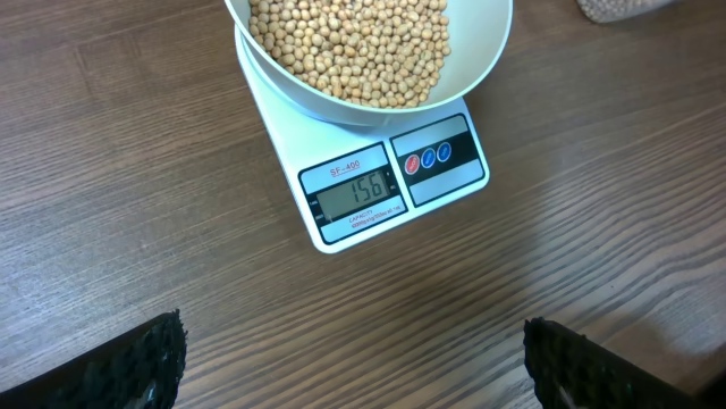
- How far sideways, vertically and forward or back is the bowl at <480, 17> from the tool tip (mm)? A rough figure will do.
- right by 76 mm; up by 77 mm; forward by 197 mm
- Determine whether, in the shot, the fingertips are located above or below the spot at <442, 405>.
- above
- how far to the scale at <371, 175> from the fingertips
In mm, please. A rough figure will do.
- 180 mm
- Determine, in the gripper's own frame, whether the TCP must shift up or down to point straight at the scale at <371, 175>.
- down
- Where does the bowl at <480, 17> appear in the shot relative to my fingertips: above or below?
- above
